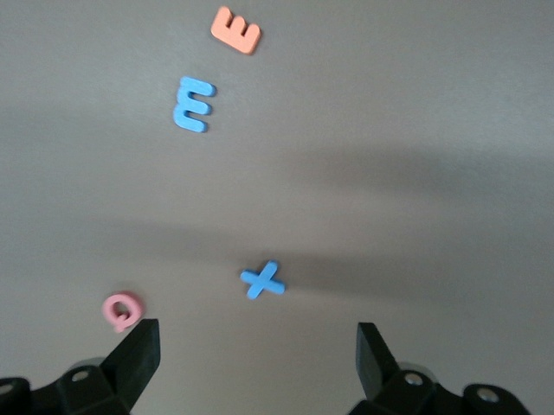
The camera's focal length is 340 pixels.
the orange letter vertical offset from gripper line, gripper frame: Up 18.2 cm.
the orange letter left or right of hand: Left.
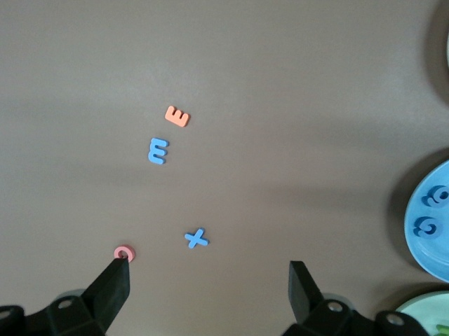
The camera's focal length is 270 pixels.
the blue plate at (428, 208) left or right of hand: Right.
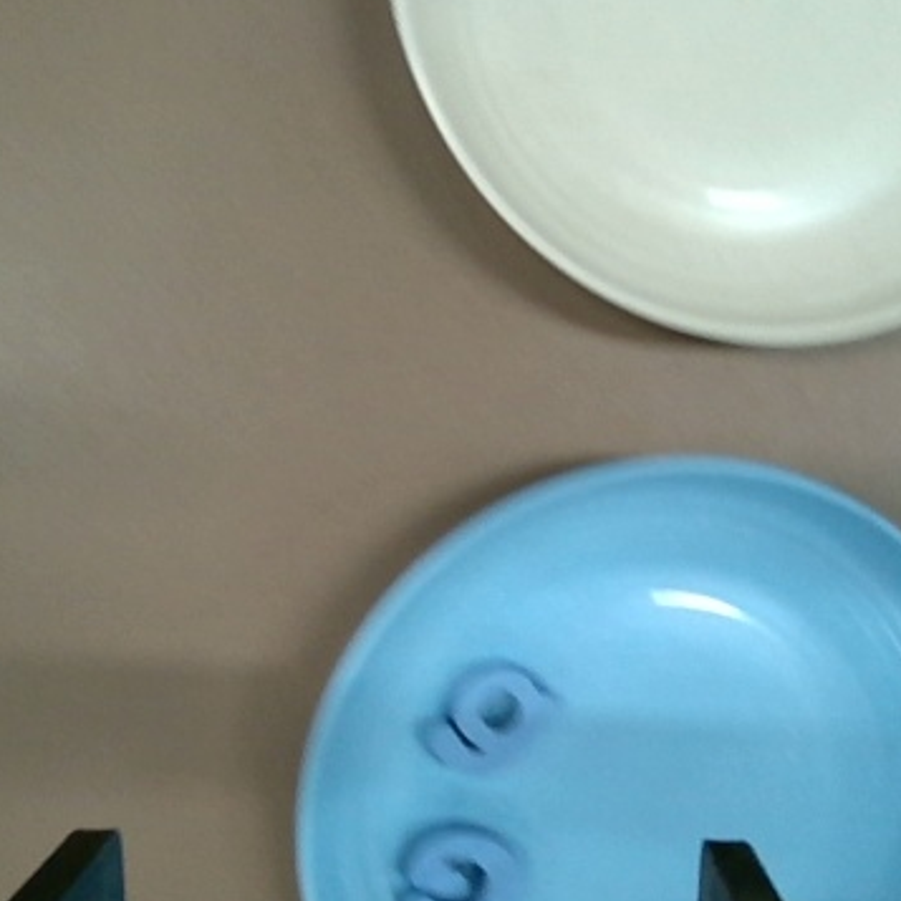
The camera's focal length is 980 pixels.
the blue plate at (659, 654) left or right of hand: Right.
